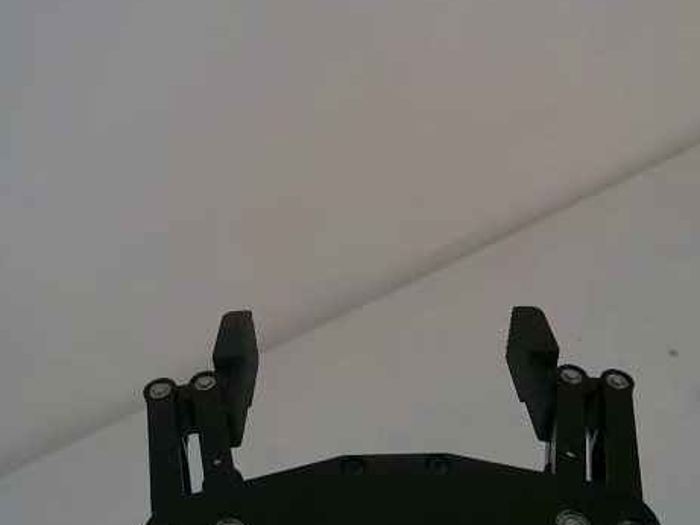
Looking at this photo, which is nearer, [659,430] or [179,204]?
[659,430]

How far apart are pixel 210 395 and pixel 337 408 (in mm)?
261

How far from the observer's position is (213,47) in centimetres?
36.9

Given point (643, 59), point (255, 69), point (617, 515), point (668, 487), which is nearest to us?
point (617, 515)

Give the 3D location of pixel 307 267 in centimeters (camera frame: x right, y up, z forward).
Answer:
(-3.3, -0.4, 46.8)

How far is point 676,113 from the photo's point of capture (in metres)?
0.601

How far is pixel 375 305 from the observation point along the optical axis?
480 mm

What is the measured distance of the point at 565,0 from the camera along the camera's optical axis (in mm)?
487

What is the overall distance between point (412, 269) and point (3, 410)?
323 mm

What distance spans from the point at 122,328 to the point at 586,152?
44.1cm

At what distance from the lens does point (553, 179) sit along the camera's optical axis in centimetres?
56.2

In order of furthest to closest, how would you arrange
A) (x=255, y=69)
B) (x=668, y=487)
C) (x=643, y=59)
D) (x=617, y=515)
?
(x=643, y=59), (x=255, y=69), (x=668, y=487), (x=617, y=515)

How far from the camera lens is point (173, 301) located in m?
0.423

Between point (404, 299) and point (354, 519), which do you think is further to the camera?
point (404, 299)

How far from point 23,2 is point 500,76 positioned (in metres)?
0.344

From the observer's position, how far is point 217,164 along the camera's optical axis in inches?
15.75

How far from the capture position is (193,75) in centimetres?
37.0

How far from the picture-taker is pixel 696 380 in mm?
331

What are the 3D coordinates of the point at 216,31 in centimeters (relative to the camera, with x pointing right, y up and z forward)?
(-8.2, 14.2, 36.6)

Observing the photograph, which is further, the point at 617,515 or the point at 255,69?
the point at 255,69

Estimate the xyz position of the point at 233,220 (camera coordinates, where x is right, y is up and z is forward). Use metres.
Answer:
(-0.082, 0.029, 0.422)

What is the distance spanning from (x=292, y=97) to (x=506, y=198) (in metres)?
0.233

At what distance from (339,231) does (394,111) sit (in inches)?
3.97
